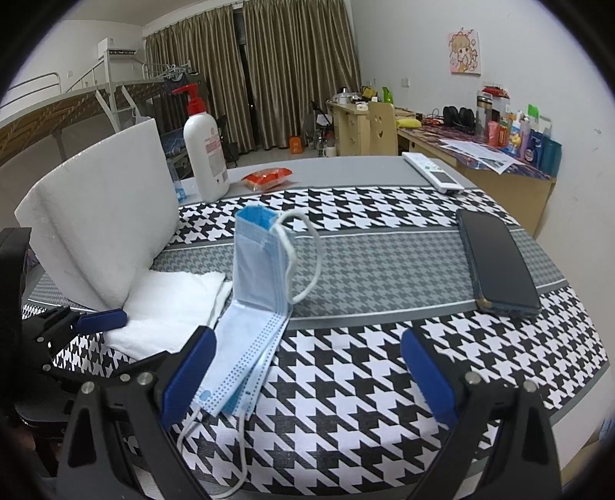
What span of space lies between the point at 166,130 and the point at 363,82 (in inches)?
128.31

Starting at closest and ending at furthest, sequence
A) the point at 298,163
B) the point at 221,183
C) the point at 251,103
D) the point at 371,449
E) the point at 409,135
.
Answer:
1. the point at 371,449
2. the point at 221,183
3. the point at 298,163
4. the point at 409,135
5. the point at 251,103

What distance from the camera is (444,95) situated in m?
1.076

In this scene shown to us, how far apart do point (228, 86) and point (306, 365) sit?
397.6 cm

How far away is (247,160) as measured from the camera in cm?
317.2

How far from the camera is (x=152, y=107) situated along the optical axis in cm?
267.0

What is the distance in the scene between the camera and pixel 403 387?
4.91 inches

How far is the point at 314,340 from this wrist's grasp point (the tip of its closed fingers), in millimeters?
36

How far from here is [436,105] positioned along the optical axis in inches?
47.78

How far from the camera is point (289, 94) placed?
2.907 m

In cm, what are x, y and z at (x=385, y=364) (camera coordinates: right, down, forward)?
(5.1, 6.7, 14.0)

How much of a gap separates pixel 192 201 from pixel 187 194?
5.0 cm

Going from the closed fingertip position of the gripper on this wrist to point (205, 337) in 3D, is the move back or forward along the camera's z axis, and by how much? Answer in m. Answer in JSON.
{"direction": "back", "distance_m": 0.032}

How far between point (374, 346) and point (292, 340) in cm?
5.8

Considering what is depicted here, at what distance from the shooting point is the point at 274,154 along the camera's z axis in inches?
125.50

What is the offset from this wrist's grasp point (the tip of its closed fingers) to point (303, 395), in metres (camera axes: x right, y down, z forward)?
(-0.004, 0.046, 0.000)

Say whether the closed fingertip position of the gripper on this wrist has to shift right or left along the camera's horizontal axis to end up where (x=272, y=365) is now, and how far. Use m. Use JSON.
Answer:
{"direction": "left", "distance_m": 0.025}

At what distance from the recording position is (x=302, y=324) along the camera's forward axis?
17.1 centimetres

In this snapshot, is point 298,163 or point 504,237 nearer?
point 504,237

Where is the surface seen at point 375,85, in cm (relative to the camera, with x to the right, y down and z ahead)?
(84.5, -221.1, 225.6)

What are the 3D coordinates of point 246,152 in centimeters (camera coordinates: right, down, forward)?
(-99.8, -178.7, 348.4)

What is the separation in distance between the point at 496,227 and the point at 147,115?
4388 mm

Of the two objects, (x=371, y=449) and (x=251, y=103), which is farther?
(x=251, y=103)

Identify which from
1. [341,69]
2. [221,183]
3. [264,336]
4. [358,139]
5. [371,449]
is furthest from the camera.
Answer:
[341,69]

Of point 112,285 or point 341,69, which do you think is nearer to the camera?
point 112,285

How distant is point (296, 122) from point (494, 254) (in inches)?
147.69

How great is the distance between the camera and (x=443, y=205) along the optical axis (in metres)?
0.290
